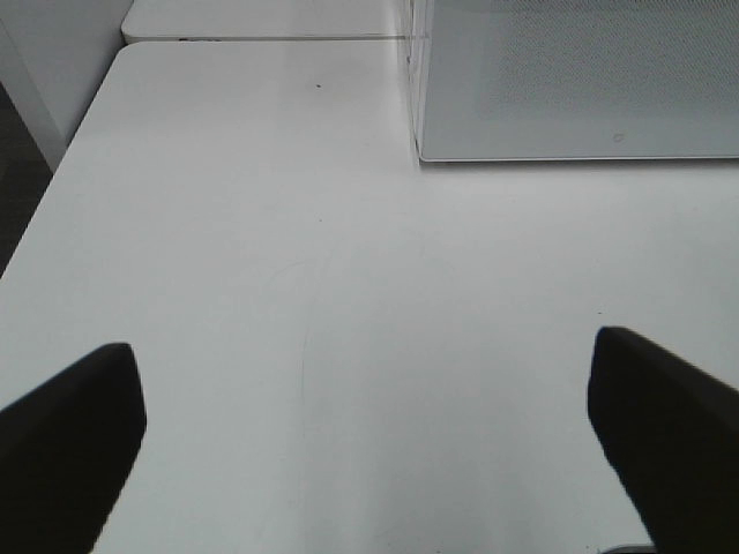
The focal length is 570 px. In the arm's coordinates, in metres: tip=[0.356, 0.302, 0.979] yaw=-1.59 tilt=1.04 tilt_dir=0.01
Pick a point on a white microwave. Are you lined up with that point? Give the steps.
White microwave: pixel (520, 80)
Spot straight below the gripper: below the image
Error right in the image ≈ 0.123 m
Error up in the image ≈ 0.354 m
Image right, in the arm's axes = (cos(yaw), sin(yaw)) = (cos(-1.59), sin(-1.59)) = (-0.019, -1.000)
Image up, in the arm's axes = (-sin(yaw), cos(yaw)) = (1.000, -0.019)
Move = error right * image right + error up * image up = 0.123 * (-0.019, -1.000) + 0.354 * (1.000, -0.019) = (0.352, -0.130) m
Goal = tip + move = (0.356, 0.302) + (0.352, -0.130) = (0.708, 0.172) m
Distance to move = sqrt(0.352^2 + (-0.130)^2) = 0.375 m
Lined up (within 0.02 m)? 0.375 >= 0.02, so no
